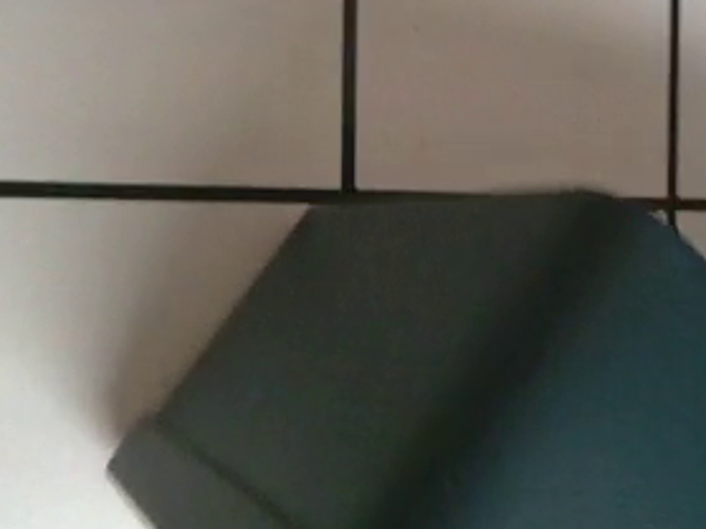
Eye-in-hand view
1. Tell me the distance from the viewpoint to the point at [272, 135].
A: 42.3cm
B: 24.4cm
B: 24.4cm
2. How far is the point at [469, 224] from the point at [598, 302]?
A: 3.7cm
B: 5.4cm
A: 3.7cm
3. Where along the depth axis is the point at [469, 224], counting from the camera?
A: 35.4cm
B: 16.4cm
B: 16.4cm
